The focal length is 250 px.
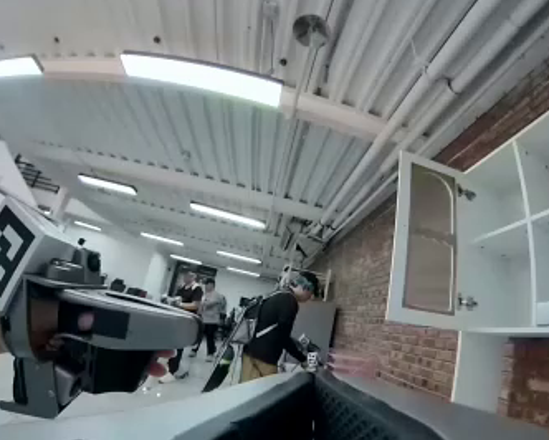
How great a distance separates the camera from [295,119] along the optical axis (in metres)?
2.356

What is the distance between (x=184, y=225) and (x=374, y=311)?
13.248 feet

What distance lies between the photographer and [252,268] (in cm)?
474.2

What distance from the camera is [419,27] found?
1.214 meters

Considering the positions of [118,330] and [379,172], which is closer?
[118,330]

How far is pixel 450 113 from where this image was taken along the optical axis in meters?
1.318

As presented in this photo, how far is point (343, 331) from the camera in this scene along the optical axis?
2.714 m

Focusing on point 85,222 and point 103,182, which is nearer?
point 103,182

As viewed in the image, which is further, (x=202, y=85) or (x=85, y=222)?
(x=85, y=222)

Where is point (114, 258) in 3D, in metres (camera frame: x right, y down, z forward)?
(-3.553, 0.792, 5.140)

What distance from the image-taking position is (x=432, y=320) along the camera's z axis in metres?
0.680

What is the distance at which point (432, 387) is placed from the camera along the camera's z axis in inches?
41.46

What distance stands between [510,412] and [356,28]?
7.326 ft

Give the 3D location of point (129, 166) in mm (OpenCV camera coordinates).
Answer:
(-2475, -936, 4058)

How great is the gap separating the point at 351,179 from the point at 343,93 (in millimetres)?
785

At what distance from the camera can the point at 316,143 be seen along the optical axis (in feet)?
8.560

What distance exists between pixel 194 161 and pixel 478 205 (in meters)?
3.537
